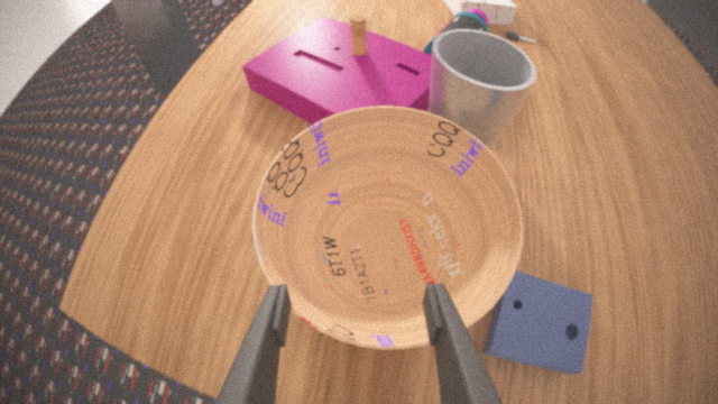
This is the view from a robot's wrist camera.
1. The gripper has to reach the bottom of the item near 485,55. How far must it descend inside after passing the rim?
About 8.7 centimeters.
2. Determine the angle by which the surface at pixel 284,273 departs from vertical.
About 23°.
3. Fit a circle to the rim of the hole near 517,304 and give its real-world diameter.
About 0.7 centimeters.
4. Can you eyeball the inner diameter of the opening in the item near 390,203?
About 13.0 centimeters.
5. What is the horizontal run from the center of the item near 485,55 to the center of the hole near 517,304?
About 12.9 centimeters.
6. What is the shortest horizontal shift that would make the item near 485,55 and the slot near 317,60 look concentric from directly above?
About 14.2 centimeters.
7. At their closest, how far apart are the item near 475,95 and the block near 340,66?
About 1.6 centimeters.
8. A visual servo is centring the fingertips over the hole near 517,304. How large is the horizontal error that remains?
About 9.6 centimeters.
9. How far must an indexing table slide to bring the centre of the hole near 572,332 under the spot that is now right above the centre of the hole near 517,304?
About 4.4 centimeters.
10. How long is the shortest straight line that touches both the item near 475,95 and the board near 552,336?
About 7.9 centimeters.
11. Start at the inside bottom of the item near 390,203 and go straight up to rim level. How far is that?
About 6.1 centimeters.
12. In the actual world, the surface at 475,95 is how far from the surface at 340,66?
About 14.1 centimeters.
